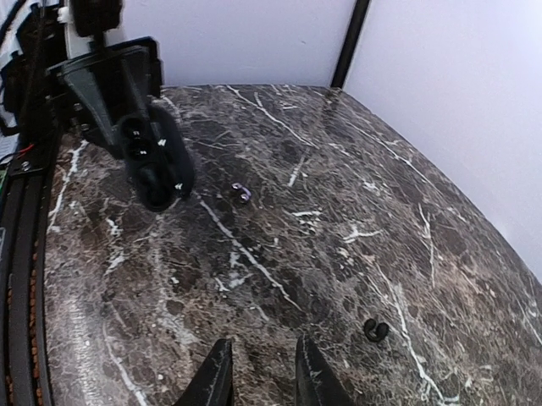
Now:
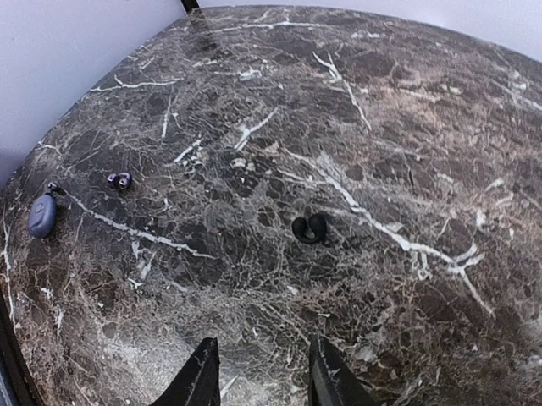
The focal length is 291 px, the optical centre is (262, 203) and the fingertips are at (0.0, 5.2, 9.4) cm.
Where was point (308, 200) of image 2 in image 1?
[379, 310]
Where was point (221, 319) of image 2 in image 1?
[287, 356]
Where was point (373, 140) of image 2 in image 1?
[432, 296]
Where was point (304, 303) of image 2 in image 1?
[349, 376]
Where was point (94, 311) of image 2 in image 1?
[164, 281]
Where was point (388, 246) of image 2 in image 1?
[412, 368]
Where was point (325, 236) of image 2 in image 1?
[381, 341]
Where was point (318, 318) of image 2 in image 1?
[353, 391]
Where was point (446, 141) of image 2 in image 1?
[472, 324]
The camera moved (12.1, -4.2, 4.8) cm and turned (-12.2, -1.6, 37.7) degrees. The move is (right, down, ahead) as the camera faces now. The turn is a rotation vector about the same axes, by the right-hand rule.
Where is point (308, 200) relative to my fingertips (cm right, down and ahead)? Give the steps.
Match in image 1: (379, 310)
Lens distortion: too large to triangulate
Depth ≈ 23.9 cm
Right of the camera = (x − centre x) × depth ÷ focal length = (308 − 262) × 23.9 ÷ 291 = 3.8 cm
Down from the camera = (y − centre y) × depth ÷ focal length = (200 − 203) × 23.9 ÷ 291 = -0.2 cm
From the fingertips = (right, down, depth) − fingertips = (3.8, -0.2, 23.9) − (0.0, 5.2, 9.4) = (3.8, -5.4, 14.5) cm
Between the fingers? no
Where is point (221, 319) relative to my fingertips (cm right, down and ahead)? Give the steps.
Match in image 1: (287, 356)
Lens distortion: too large to triangulate
Depth ≈ 20.3 cm
Right of the camera ≈ -3.1 cm
Down from the camera ≈ 8.6 cm
From the fingertips = (right, down, depth) − fingertips = (-3.1, 8.6, 20.3) − (0.0, 5.2, 9.4) = (-3.1, 3.4, 10.9) cm
Between the fingers? no
